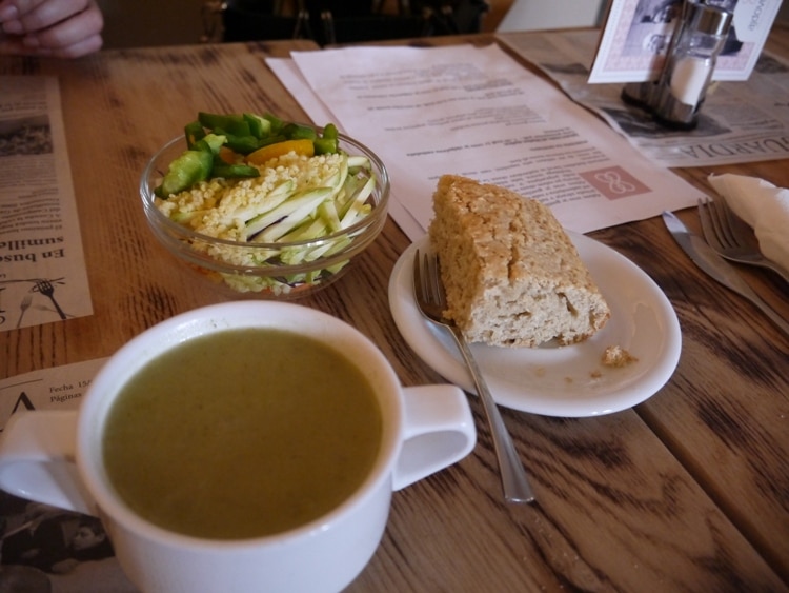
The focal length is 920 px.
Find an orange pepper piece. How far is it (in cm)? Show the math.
Pixel: (281, 151)
Edge pixels: (246, 158), (314, 144)
Span in pixels = √((314 - 246)² + (158 - 144)²) = 69 px
Physical span ≈ 4.1 cm
Distance = focal length · physical span / span in pixels = 920 · 4.1 / 69 = 54.7 cm
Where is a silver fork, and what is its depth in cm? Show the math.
Pixel: (498, 427)
Edge pixels: (418, 250), (527, 500)
Span in pixels = √((527 - 418)² + (500 - 250)²) = 273 px
Physical span ≈ 13.9 cm
Distance = focal length · physical span / span in pixels = 920 · 13.9 / 273 = 46.8 cm
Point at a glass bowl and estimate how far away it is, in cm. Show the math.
Pixel: (266, 256)
Edge pixels: (155, 235), (369, 243)
Span in pixels = √((369 - 155)² + (243 - 235)²) = 214 px
Physical span ≈ 12.1 cm
Distance = focal length · physical span / span in pixels = 920 · 12.1 / 214 = 52.0 cm
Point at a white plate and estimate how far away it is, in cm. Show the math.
Pixel: (568, 363)
Edge pixels: (406, 340), (680, 347)
Span in pixels = √((680 - 406)² + (347 - 340)²) = 274 px
Physical span ≈ 15.1 cm
Distance = focal length · physical span / span in pixels = 920 · 15.1 / 274 = 50.7 cm
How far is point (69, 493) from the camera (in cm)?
39.2
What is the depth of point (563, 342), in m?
0.52
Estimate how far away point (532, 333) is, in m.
0.51
